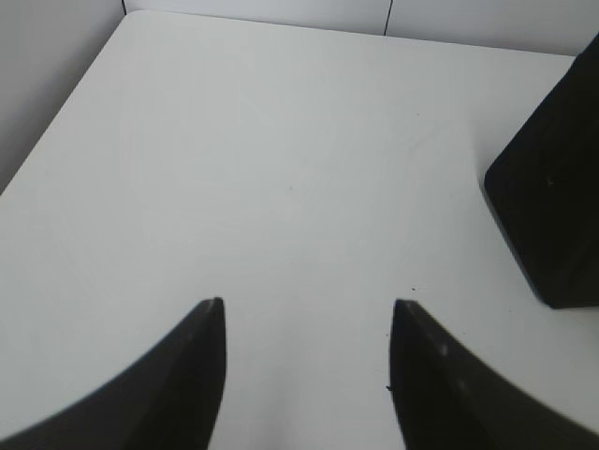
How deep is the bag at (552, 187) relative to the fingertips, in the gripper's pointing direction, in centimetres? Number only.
26.4
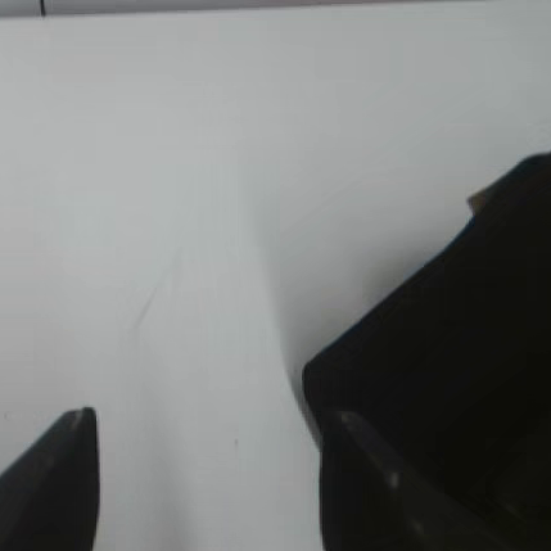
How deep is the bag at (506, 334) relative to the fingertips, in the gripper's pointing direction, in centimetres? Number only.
5.7
